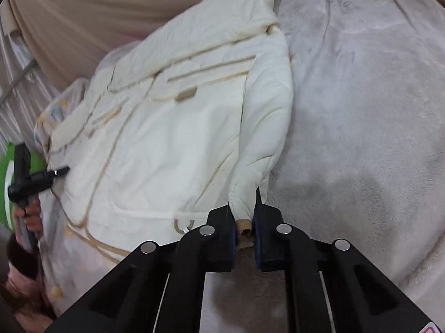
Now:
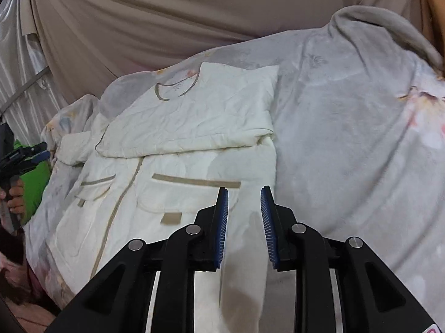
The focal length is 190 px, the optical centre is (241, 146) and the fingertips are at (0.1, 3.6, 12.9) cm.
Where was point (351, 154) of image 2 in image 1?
[429, 130]
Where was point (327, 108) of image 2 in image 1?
[379, 61]
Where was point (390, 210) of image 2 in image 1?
out of view
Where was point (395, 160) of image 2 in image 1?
out of view
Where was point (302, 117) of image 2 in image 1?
[347, 71]
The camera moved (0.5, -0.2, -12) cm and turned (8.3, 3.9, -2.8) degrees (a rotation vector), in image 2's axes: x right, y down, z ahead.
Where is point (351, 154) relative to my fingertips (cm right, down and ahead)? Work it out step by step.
Same point in image 1: (429, 130)
Lens distortion: too large to triangulate
Depth by eye ≈ 24.2 cm
Right of the camera ≈ 15.9 cm
Down from the camera ≈ 1.2 cm
From the fingertips = (right, down, depth) - fingertips = (15.9, 1.2, 24.2) - (0.1, 3.6, 12.9) = (15.8, -2.4, 11.3) cm
Would the fingertips close on that exact spot? no
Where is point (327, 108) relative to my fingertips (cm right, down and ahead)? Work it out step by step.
Same point in image 1: (379, 61)
Lens distortion: too large to triangulate
Depth by eye ≈ 31.2 cm
Right of the camera ≈ 15.4 cm
Down from the camera ≈ -6.7 cm
From the fingertips = (right, down, depth) - fingertips = (15.4, -6.7, 31.2) - (0.1, 3.6, 12.9) = (15.3, -10.3, 18.3) cm
Would the fingertips close on that exact spot? no
